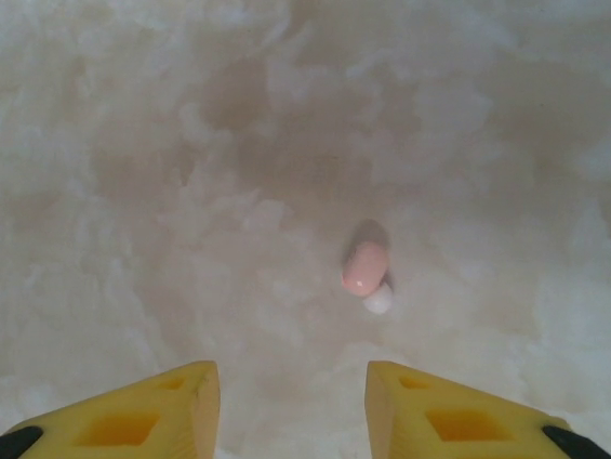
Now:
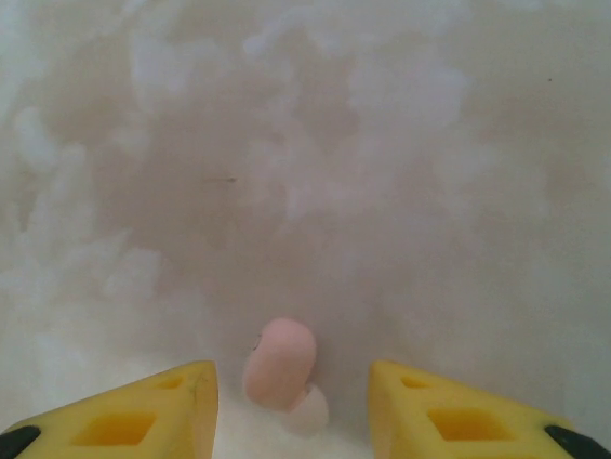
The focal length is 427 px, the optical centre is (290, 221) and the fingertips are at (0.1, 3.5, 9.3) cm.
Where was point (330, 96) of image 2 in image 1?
[403, 108]
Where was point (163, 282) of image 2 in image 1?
[285, 221]
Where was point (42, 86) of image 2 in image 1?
[201, 89]
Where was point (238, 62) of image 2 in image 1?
[342, 82]
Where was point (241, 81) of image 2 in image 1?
[344, 95]
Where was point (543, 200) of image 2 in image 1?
[532, 177]
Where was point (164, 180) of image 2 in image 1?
[288, 156]
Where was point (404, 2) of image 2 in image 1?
[454, 51]
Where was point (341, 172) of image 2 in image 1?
[407, 156]
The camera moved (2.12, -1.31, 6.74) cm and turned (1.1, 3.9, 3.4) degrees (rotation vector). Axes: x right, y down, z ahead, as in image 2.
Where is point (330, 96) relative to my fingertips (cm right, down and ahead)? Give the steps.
Match in image 1: (403, 108)
Lens distortion: small
Without the rotation = (403, 108) rotated by (-1.1, -3.9, -3.4) degrees = (365, 113)
Parallax in x = 365 - 330 = 35 px
Pixels from centre = 365 - 290 = 75 px
Depth = (focal length · move right - pixels from centre · move ahead) / parallax = (427 · 2.12 - 75 · 6.74) / 35 = (905.24 - 505.5) / 35 = 399.74 / 35 = 11.4 cm
Right of the camera = (x - centre x) · depth / focal length = (330 - 290) · 11.4 / 427 = 1.1 cm
Down from the camera = (y - centre y) · depth / focal length = (96 - 221) · 11.4 / 427 = -3.3 cm
From the fingertips = (right, down, depth) - fingertips = (1.1, -3.3, 11.4) - (0.1, 3.5, 9.3) = (1.0, -6.8, 2.1) cm
Is that point where the fingertips would close? no
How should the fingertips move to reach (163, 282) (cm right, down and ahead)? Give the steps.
Match in image 1: (285, 221)
Lens distortion: small
Without the rotation = (285, 221) rotated by (-1.1, -3.9, -3.4) degrees = (256, 230)
Parallax in x = 256 - 163 = 93 px
Pixels from centre = 256 - 290 = -34 px
Depth = (focal length · move right - pixels from centre · move ahead) / parallax = (427 · 2.12 - (-34) · 6.74) / 93 = (905.24 - (-229.16)) / 93 = 1134.4 / 93 = 12.2 cm
Right of the camera = (x - centre x) · depth / focal length = (163 - 290) · 12.2 / 427 = -3.6 cm
Down from the camera = (y - centre y) · depth / focal length = (282 - 221) · 12.2 / 427 = 1.7 cm
From the fingertips = (right, down, depth) - fingertips = (-3.6, 1.7, 12.2) - (0.1, 3.5, 9.3) = (-3.7, -1.8, 2.9) cm
Is that point where the fingertips would close? no
